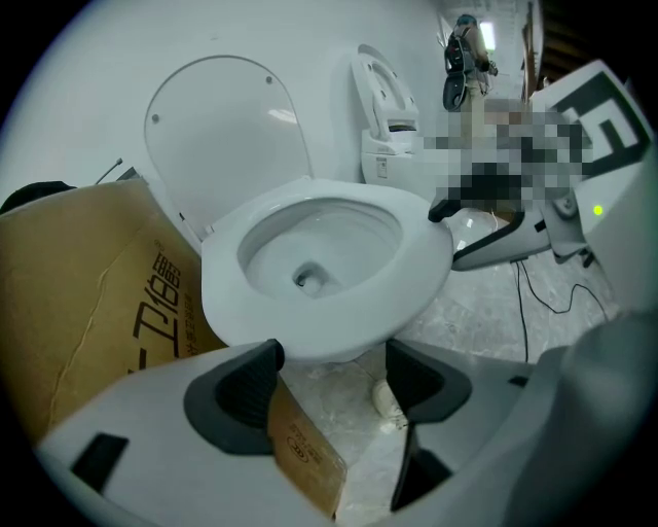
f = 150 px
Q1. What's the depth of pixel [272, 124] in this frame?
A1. About 11.6 in

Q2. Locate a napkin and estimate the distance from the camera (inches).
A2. I can't answer that: there isn't a napkin in the photo.

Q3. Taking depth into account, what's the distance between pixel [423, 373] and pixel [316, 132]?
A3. About 33.7 in

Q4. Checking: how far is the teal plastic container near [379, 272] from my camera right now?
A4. I don't see a teal plastic container.

